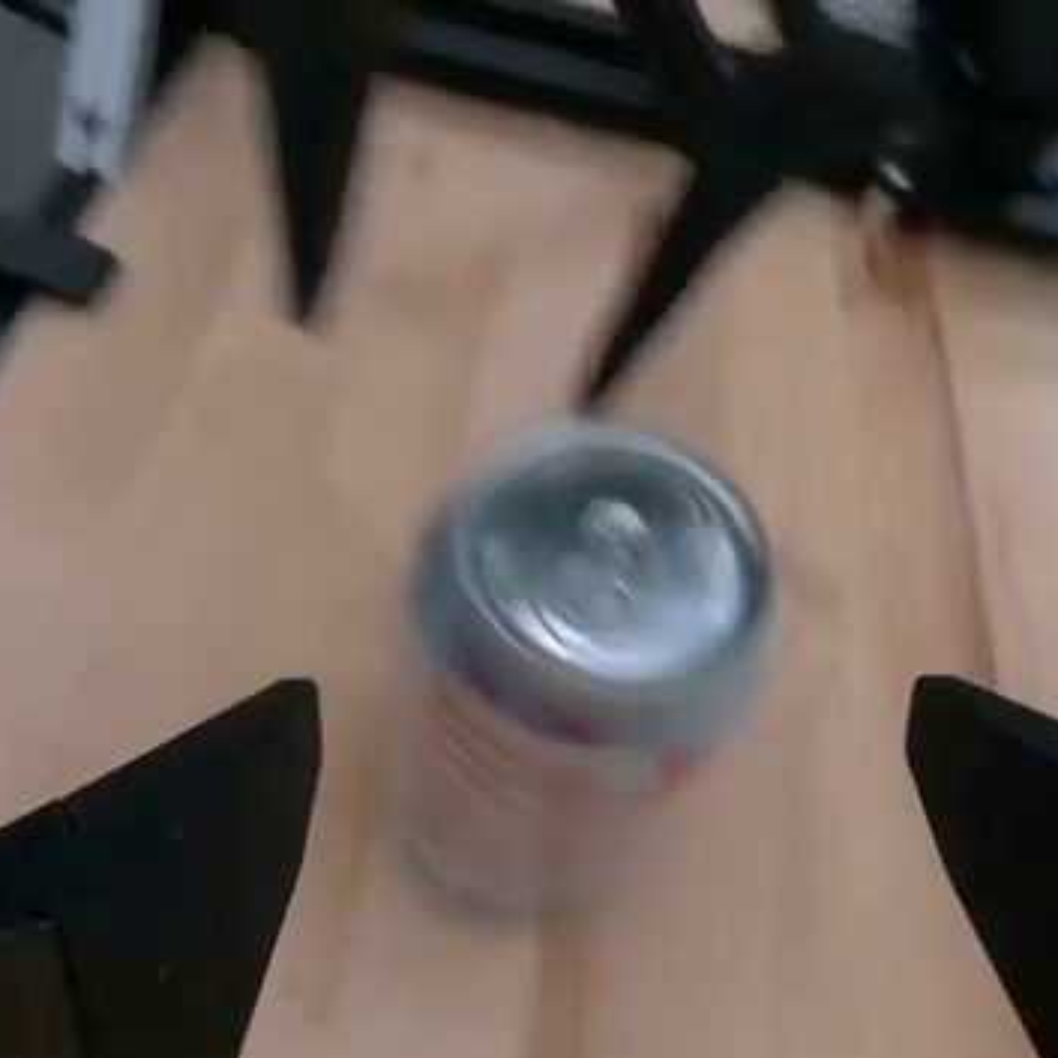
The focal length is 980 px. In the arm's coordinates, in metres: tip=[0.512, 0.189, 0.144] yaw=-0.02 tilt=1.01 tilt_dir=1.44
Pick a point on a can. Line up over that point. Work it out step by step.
Can: at (591, 573)
Where the gripper would land: (468, 999)
Offset right in the picture ≈ 0.004 m
Offset up in the picture ≈ 0.041 m
Picture right, in the arm's axes = (cos(yaw), sin(yaw)) = (cos(-0.02), sin(-0.02)) = (1.000, -0.020)
Picture up, in the arm's axes = (-sin(yaw), cos(yaw)) = (0.020, 1.000)
Move = offset right × picture right + offset up × picture up = 0.004 × (1.000, -0.020) + 0.041 × (0.020, 1.000) = (0.005, 0.041) m
Goal = tip + move = (0.512, 0.189) + (0.005, 0.041) = (0.517, 0.230) m
Distance to move = √(0.005² + 0.041²) = 0.041 m
Lined up before moving (within 0.02 m)? 0.041 ≥ 0.02, so no
